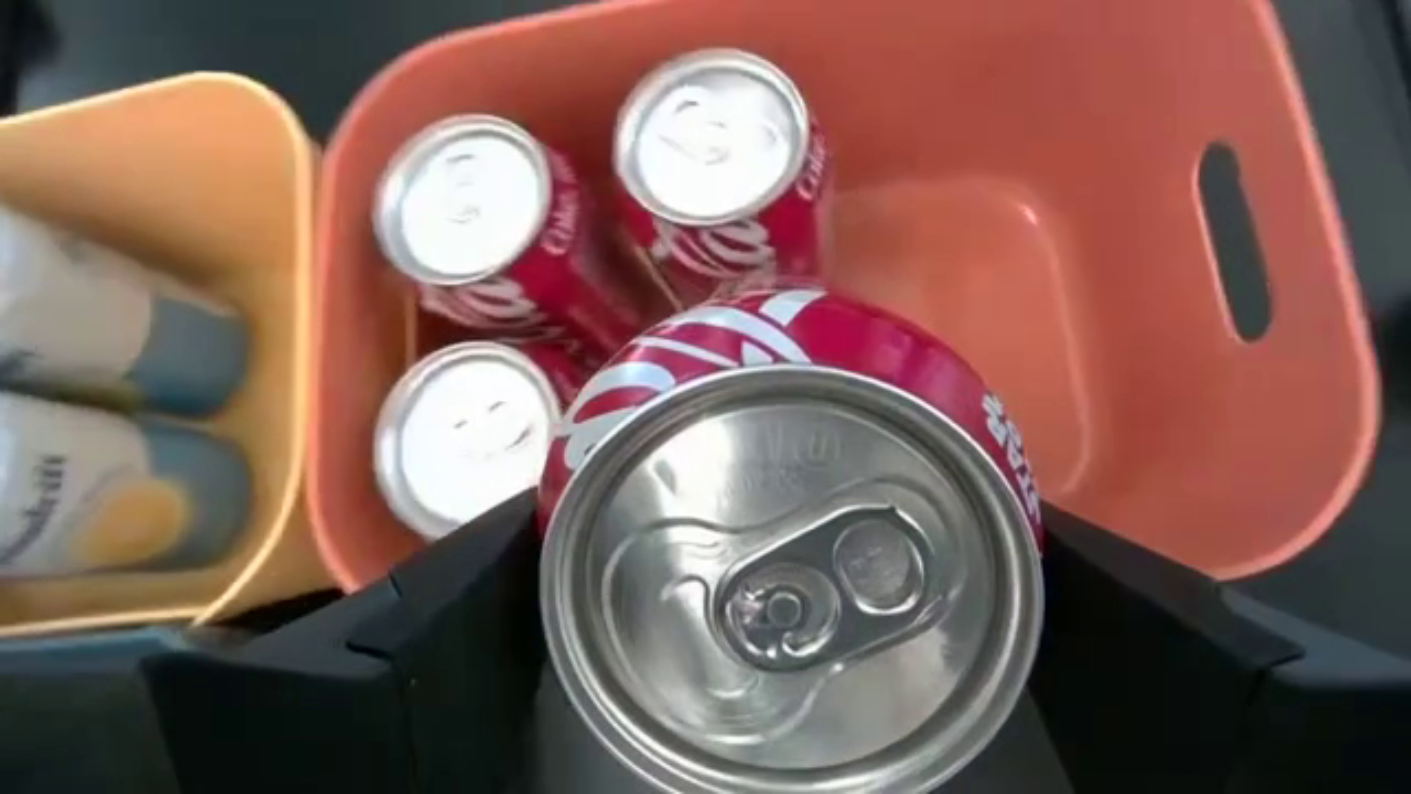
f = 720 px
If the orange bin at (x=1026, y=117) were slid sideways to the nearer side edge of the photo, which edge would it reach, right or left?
right
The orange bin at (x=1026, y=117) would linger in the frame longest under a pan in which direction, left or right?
right
